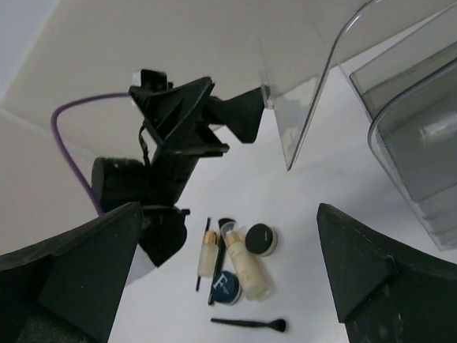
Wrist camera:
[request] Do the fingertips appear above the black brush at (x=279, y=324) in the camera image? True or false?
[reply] true
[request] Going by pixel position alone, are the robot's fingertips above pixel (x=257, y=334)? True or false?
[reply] true
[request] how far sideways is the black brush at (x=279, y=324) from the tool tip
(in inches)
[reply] right by 2.8 inches
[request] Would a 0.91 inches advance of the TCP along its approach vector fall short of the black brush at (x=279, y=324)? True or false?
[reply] true
